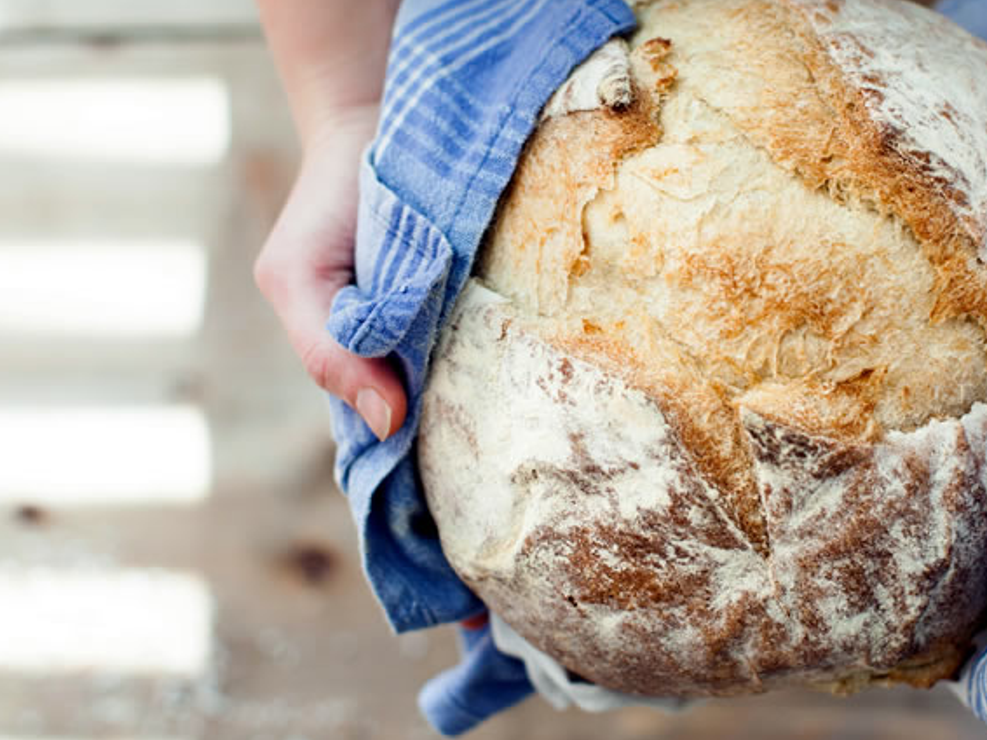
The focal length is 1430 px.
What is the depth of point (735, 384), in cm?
47.3
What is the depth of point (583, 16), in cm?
50.6
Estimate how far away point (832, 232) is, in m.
0.47
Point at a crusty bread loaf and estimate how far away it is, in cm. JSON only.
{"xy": [759, 349], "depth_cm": 46.9}
